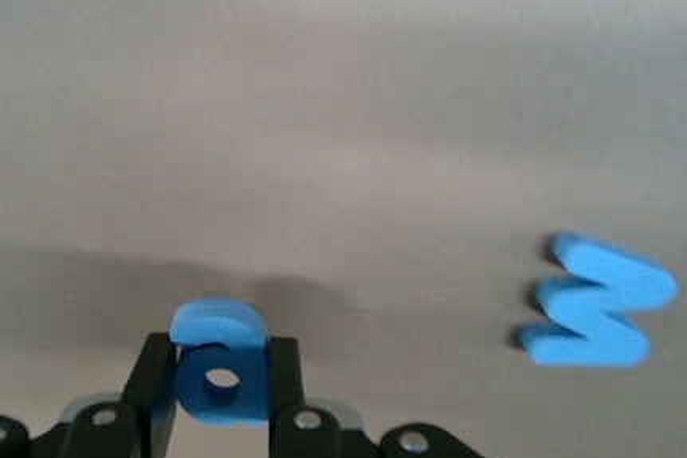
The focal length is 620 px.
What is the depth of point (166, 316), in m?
0.184
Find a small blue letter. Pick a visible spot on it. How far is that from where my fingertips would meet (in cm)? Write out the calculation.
Where the fingertips would meet: at (221, 390), depth ≈ 16.4 cm
Small blue letter: at (215, 364), depth ≈ 14.8 cm
Ahead = object depth - fingertip depth = 14.8 - 16.4 = -1.6 cm
Right of the fingertips ≈ 0.0 cm
Down from the fingertips ≈ -1.2 cm
Straight-line distance = sqrt(ahead^2 + right^2 + down^2) = sqrt((-1.6)^2 + 0.0^2 + (-1.2)^2) = 2.0 cm
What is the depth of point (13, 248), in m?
0.179
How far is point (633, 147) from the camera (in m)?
0.158
